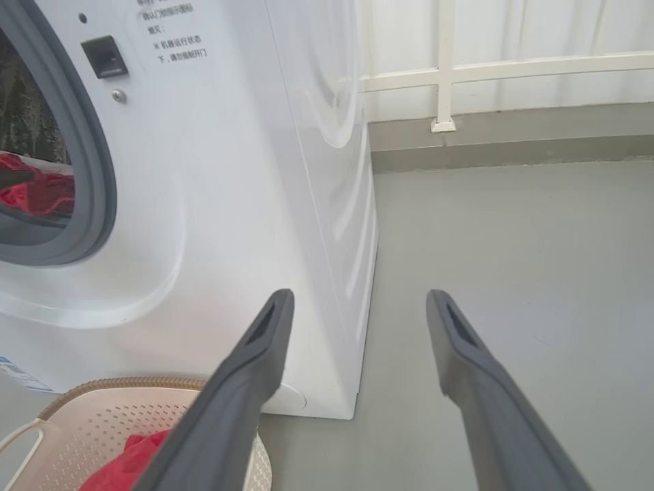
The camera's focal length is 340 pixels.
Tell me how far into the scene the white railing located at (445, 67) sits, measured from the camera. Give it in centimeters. roughly 81.6 centimeters
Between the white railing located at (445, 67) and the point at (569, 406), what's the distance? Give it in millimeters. roughly 779 millimeters
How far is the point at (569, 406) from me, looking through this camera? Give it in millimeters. roughly 381 millimeters
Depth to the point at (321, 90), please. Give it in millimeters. roughly 294 millimeters
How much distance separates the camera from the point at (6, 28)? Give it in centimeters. roughly 19.3 centimeters
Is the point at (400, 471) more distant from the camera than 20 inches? no
